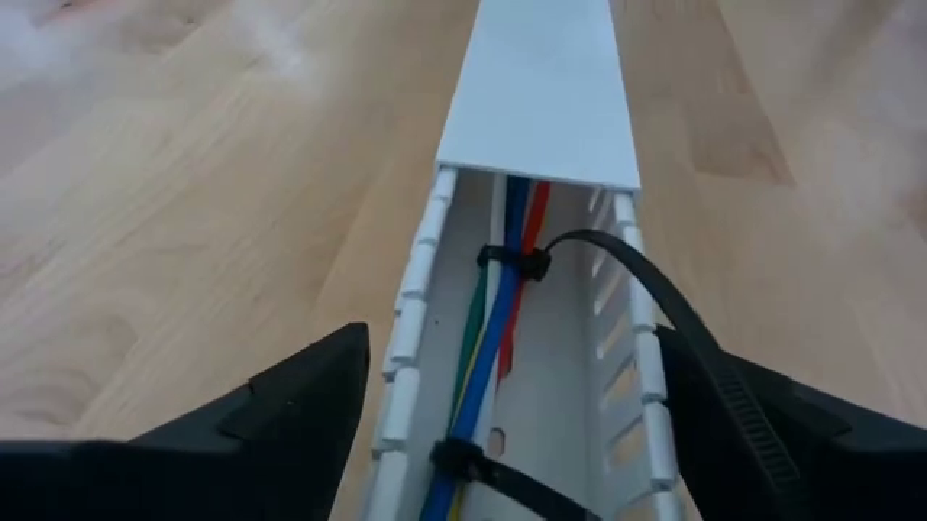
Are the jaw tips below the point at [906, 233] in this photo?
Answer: Yes.
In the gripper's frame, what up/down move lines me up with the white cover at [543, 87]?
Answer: Move 0.057 m up.
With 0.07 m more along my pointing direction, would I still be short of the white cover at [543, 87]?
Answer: No.
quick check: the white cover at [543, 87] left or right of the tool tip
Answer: I'm going with right.
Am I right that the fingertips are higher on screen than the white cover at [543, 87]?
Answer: No.
